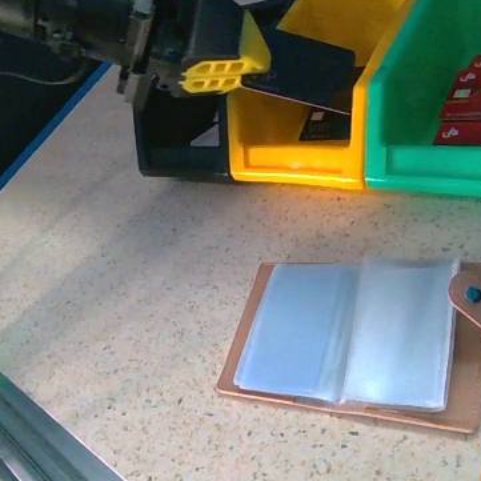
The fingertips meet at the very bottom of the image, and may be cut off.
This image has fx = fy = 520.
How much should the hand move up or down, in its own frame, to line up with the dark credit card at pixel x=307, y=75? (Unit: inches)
1.4 in up.
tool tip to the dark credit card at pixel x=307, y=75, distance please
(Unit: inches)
13.3 in.
